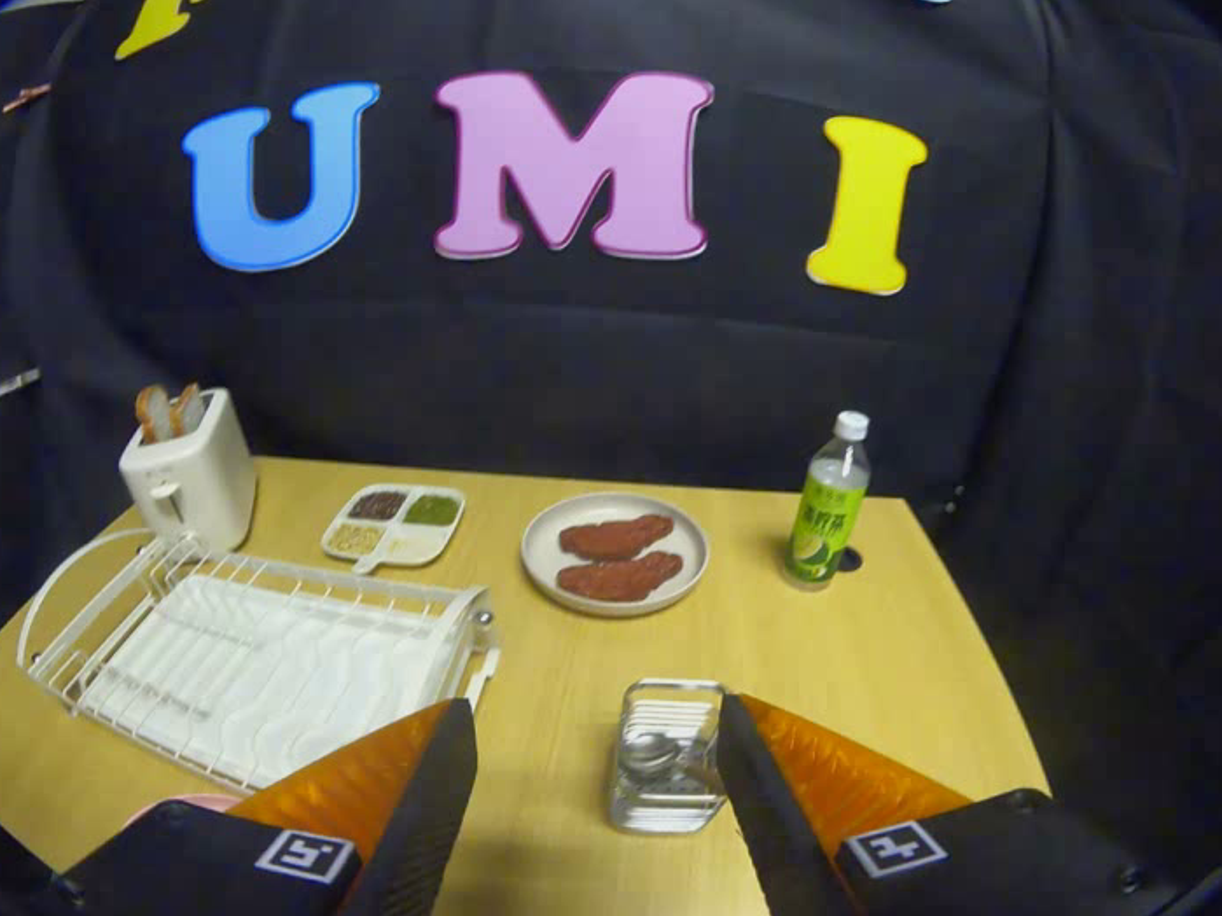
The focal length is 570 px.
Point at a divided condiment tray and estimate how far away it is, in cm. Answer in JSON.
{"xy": [394, 525], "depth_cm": 63.7}
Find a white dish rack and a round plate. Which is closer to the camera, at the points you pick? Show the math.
White dish rack: pixel (257, 651), depth ≈ 43.9 cm
Round plate: pixel (541, 555), depth ≈ 60.9 cm
Depths: 43.9 < 60.9
Answer: white dish rack
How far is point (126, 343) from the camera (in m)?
0.700
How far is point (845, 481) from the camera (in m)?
0.506
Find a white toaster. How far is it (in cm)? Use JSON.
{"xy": [191, 472], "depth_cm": 49.8}
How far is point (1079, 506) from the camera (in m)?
0.642
